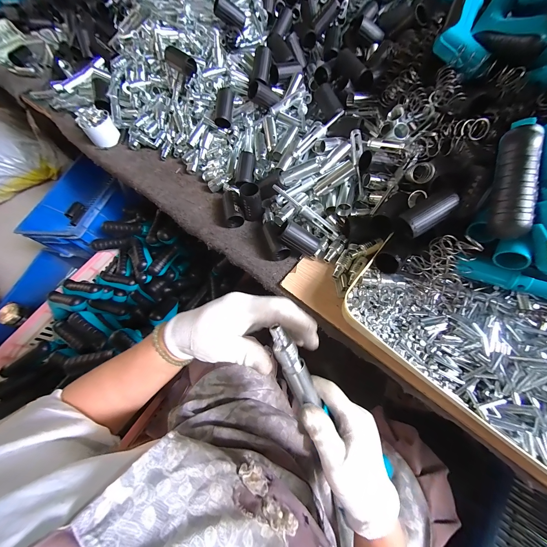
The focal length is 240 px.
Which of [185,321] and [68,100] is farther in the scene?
[68,100]

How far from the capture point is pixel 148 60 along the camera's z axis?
0.52 metres

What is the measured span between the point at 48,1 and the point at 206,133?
2.830 feet

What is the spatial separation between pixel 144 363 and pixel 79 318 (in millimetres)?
337

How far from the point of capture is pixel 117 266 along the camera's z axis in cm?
71.1

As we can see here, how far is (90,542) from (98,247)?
0.71 m

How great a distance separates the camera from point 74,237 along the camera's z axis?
0.67m

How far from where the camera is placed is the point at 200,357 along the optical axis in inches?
9.12

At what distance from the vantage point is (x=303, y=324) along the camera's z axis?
0.697 feet

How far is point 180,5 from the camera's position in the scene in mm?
514

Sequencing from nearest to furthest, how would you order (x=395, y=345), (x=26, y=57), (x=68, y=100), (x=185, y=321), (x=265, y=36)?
(x=185, y=321) < (x=395, y=345) < (x=265, y=36) < (x=68, y=100) < (x=26, y=57)

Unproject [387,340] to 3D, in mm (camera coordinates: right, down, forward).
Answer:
(139, 81, 287)

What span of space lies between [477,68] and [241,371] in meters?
0.61

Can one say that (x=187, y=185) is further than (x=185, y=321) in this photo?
Yes

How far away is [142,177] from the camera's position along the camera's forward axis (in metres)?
0.50

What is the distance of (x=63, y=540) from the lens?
13.9 cm

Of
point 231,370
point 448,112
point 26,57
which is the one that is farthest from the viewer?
point 26,57

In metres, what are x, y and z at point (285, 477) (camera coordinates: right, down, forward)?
(0.015, 0.265, 0.305)

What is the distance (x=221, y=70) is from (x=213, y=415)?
673 mm

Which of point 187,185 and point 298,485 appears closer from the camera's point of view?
point 298,485

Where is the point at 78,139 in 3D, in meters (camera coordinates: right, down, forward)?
(-0.479, -0.328, 0.578)

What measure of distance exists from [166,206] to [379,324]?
43.3cm

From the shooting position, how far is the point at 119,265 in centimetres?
70.8
